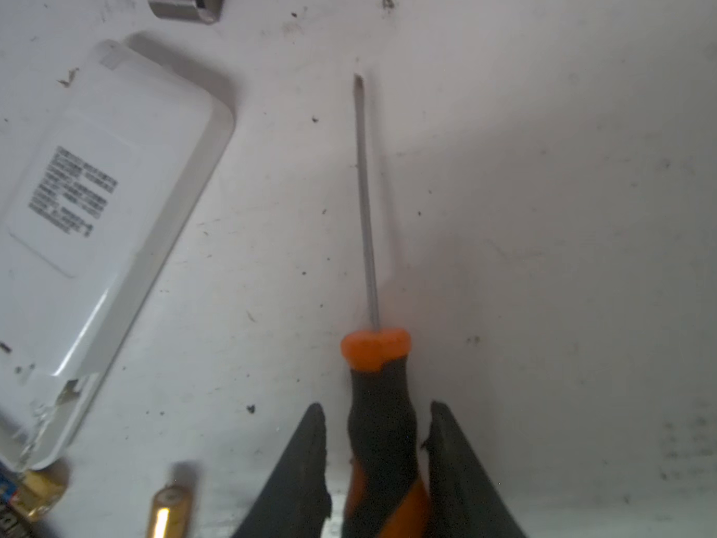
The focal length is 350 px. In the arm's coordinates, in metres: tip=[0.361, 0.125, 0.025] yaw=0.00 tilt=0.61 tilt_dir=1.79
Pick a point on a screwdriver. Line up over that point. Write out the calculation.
Screwdriver: pixel (387, 506)
Spot straight below the gripper: (373, 420)
Gap right in the image ≈ 0.004 m
Gap up in the image ≈ -0.013 m
Image right, in the arm's axes = (cos(yaw), sin(yaw)) = (cos(0.00), sin(0.00)) = (1.000, 0.000)
Image up, in the arm's axes = (-sin(yaw), cos(yaw)) = (0.000, 1.000)
Move = gap right × image right + gap up × image up = 0.004 × (1.000, 0.000) + (-0.013) × (0.000, 1.000) = (0.004, -0.013) m
Goal = tip + move = (0.361, 0.125) + (0.004, -0.013) = (0.365, 0.112) m
Distance to move = √(0.004² + (-0.013)²) = 0.014 m
Already lined up (within 0.02 m)? 0.014 < 0.02, so yes
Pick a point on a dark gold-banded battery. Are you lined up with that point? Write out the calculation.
Dark gold-banded battery: pixel (172, 500)
Spot straight below the gripper: (373, 420)
Gap right in the image ≈ -0.065 m
Gap up in the image ≈ -0.028 m
Image right, in the arm's axes = (cos(yaw), sin(yaw)) = (cos(0.00), sin(0.00)) = (1.000, 0.000)
Image up, in the arm's axes = (-sin(yaw), cos(yaw)) = (0.000, 1.000)
Move = gap right × image right + gap up × image up = -0.065 × (1.000, 0.000) + (-0.028) × (0.000, 1.000) = (-0.065, -0.028) m
Goal = tip + move = (0.361, 0.125) + (-0.065, -0.028) = (0.296, 0.097) m
Distance to move = √((-0.065)² + (-0.028)²) = 0.071 m
Lined up (within 0.02 m)? 0.071 ≥ 0.02, so no
